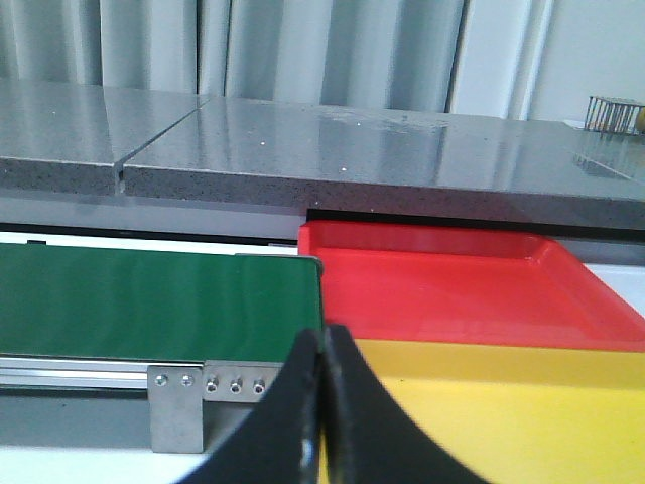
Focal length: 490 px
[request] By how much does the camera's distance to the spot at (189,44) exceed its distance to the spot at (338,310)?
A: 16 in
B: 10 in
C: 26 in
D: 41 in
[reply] C: 26 in
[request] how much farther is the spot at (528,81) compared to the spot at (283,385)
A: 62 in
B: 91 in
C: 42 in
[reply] C: 42 in
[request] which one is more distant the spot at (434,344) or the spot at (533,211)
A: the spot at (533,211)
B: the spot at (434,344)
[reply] A: the spot at (533,211)
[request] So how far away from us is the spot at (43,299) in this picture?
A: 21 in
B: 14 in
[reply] B: 14 in
